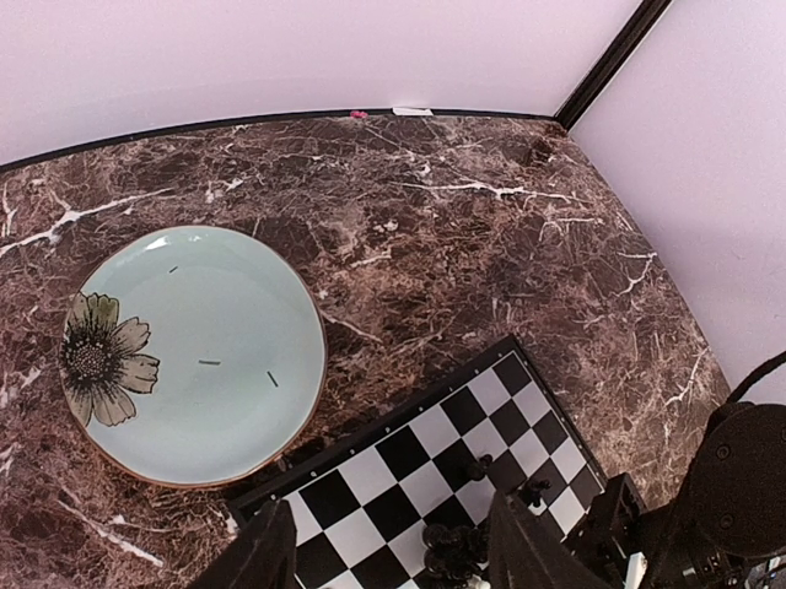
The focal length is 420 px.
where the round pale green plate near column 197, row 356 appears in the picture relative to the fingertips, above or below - above
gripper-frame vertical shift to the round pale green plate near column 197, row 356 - 3 in down
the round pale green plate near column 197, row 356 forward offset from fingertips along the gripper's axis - 7 in
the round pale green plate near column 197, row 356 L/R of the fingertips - left
